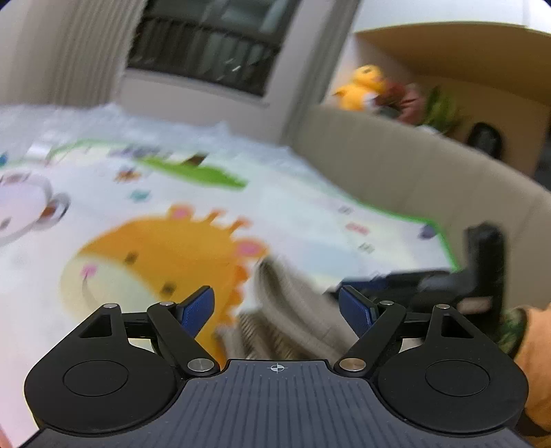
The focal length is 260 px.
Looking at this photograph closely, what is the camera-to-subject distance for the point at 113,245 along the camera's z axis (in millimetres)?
251

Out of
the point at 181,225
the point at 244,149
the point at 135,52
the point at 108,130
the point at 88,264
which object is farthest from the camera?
the point at 135,52

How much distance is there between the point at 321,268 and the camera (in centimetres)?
37.1

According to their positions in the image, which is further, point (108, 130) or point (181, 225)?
point (108, 130)

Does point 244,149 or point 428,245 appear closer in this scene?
point 428,245

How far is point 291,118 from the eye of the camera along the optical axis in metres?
2.029

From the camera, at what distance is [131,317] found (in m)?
0.082

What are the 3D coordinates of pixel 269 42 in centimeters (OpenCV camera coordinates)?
(-5.7, -157.6, 176.7)

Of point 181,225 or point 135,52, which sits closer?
point 181,225

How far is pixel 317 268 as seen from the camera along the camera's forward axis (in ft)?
1.207

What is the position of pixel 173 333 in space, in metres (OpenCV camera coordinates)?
(-0.033, 0.033, 0.072)

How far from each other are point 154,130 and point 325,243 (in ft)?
2.591

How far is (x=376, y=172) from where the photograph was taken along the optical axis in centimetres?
81.3

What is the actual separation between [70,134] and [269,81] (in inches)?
68.31

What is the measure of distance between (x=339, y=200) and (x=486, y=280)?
1.914 ft

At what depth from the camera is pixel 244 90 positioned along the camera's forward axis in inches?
77.24

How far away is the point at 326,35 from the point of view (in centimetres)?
167.0

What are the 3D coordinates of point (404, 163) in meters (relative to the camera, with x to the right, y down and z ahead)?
(0.397, -0.201, 0.708)

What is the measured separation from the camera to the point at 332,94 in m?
1.295

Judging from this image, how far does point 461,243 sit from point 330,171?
0.665 m

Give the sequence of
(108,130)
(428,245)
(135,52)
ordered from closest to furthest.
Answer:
(428,245)
(108,130)
(135,52)

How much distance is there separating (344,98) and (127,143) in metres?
1.085

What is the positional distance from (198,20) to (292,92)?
1048 millimetres
